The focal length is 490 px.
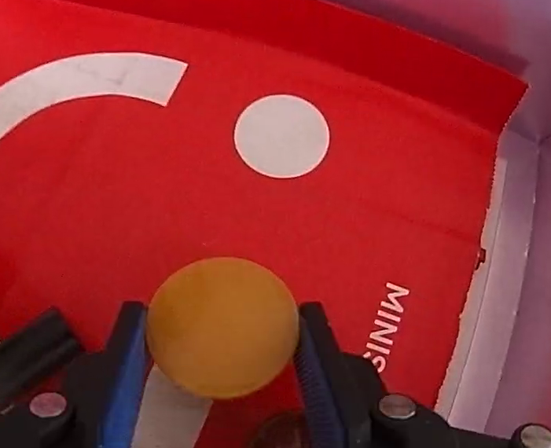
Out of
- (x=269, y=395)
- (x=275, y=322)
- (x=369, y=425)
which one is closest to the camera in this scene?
(x=369, y=425)

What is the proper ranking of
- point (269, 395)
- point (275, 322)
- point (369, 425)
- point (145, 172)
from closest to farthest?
point (369, 425), point (275, 322), point (269, 395), point (145, 172)

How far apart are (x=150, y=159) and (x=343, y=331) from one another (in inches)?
3.30

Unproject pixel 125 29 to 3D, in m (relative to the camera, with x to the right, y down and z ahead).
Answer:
(-0.058, -0.076, 0.171)

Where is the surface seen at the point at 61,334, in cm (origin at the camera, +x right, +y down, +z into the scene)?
(-5.8, 3.1, 12.1)

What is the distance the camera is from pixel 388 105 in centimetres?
16.6

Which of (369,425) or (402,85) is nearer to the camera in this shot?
(369,425)

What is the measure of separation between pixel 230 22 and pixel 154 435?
0.142m

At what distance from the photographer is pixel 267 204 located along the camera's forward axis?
154 mm

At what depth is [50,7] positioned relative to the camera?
173 mm

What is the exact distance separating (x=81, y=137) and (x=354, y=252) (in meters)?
0.101

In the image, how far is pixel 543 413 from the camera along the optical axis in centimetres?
11.2

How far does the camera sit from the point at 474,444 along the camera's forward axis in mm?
78

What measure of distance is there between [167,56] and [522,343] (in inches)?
6.33

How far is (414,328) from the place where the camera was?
144 mm

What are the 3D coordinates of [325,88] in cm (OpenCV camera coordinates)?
(1.9, -4.8, 16.8)

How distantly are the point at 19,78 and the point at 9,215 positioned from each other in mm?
58

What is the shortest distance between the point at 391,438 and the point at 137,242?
3.94 inches

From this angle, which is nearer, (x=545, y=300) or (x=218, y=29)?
(x=545, y=300)

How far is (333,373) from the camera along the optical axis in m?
0.094

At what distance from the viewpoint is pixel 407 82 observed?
163 millimetres

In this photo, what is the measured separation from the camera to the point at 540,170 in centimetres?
16.7

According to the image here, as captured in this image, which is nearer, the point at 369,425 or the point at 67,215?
the point at 369,425
